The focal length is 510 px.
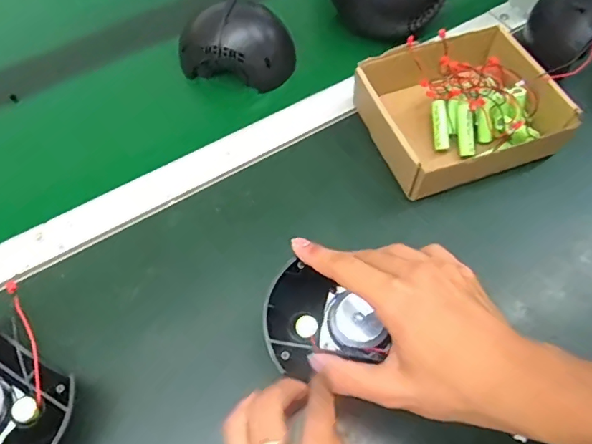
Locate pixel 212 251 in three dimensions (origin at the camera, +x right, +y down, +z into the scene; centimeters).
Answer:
(-7.6, 2.6, 45.8)

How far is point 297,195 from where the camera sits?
49.4 centimetres

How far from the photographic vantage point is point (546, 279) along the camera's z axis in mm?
446

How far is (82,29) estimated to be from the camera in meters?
0.948

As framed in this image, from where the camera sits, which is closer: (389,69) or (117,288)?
(117,288)

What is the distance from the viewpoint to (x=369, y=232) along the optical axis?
47.8 cm

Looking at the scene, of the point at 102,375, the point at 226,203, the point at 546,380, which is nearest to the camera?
the point at 546,380

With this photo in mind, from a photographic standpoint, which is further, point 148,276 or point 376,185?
point 376,185

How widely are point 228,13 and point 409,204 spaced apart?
0.936ft

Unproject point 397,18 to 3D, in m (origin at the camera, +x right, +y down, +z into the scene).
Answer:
(0.115, -0.232, 0.566)

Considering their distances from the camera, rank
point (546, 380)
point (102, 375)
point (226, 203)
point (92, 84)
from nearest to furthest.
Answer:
point (546, 380), point (102, 375), point (226, 203), point (92, 84)

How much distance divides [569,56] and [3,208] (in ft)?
2.288

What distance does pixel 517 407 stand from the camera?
294 mm

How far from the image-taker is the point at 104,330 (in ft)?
1.397

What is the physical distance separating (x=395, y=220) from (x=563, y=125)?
0.181m

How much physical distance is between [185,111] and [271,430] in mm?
462

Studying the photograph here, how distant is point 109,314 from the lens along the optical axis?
430 mm

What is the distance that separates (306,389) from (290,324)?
0.046 metres

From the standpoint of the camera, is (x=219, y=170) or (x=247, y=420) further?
(x=219, y=170)

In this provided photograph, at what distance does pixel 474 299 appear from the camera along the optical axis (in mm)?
324

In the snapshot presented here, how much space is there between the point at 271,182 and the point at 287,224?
46mm

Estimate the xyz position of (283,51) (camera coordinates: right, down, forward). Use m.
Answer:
(-0.014, -0.193, 0.561)

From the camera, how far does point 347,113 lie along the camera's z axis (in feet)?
1.730
